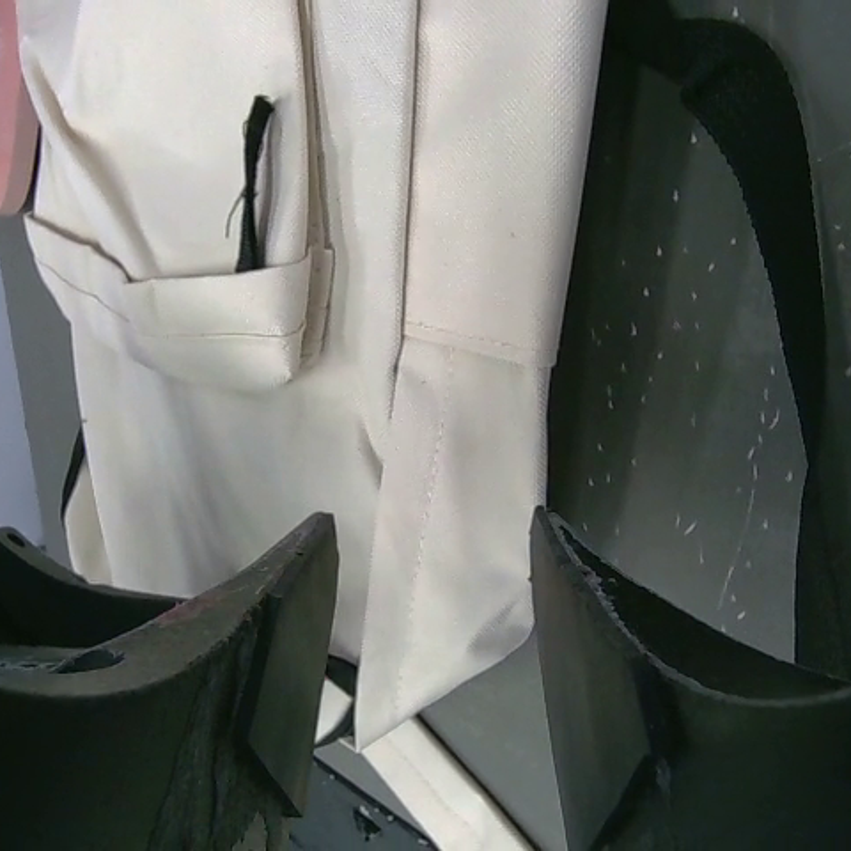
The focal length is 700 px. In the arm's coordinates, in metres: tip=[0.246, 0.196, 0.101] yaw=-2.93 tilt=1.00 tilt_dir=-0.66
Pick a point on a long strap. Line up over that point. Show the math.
Long strap: pixel (733, 80)
Going straight down, the gripper lands at: (642, 465)
Gap right in the picture ≈ 0.023 m
Gap up in the picture ≈ 0.103 m
Picture right, in the arm's axes = (cos(yaw), sin(yaw)) = (cos(-2.93), sin(-2.93)) = (-0.978, -0.210)
Picture up, in the arm's axes = (-sin(yaw), cos(yaw)) = (0.210, -0.978)
Move = gap right · picture right + gap up · picture up = 0.023 · (-0.978, -0.210) + 0.103 · (0.210, -0.978) = (-0.001, -0.106) m
New position = tip + move = (0.246, 0.196) + (-0.001, -0.106) = (0.245, 0.090) m
Length of the move = √((-0.001)² + (-0.106)²) = 0.106 m
Lined up to begin with (within 0.02 m)? 0.106 ≥ 0.02, so no
